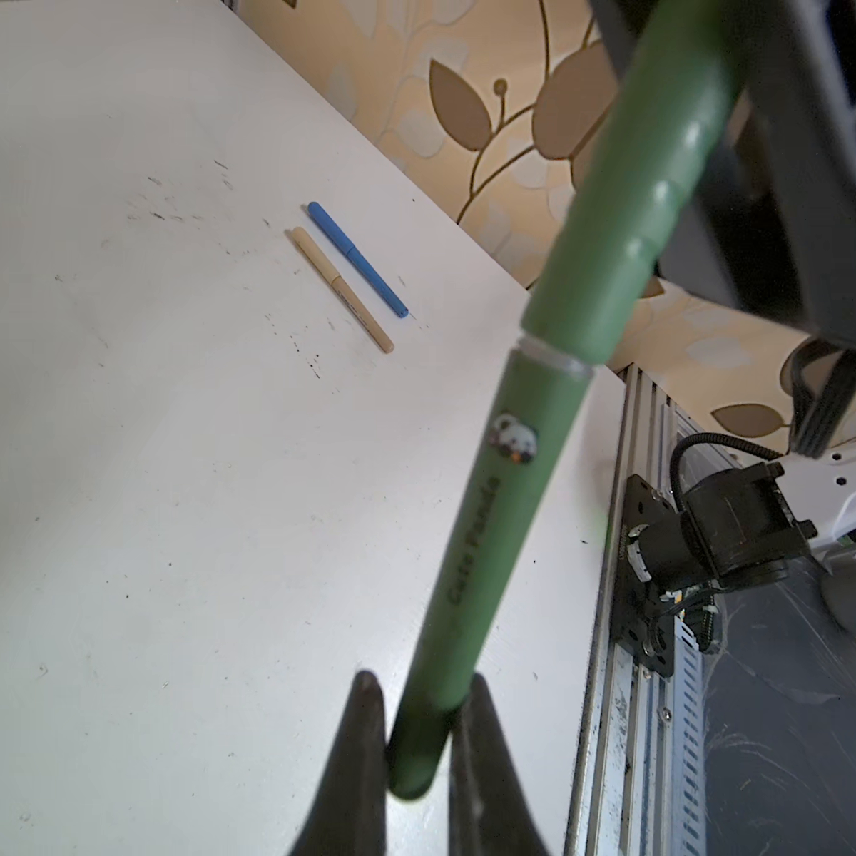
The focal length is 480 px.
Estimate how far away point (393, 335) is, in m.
0.456
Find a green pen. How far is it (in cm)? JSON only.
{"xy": [679, 90], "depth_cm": 5.0}
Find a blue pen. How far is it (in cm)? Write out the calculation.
Position in the image: (332, 230)
Opposite edges: (309, 204), (405, 316)
Size in the image = sqrt((405 - 309)**2 + (316 - 204)**2) = 148 px
True size ~ 13.9 cm
Depth = focal length * true size / size in the image = 480 * 13.9 / 148 = 45.1 cm
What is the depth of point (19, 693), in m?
0.216
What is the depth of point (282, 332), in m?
0.389
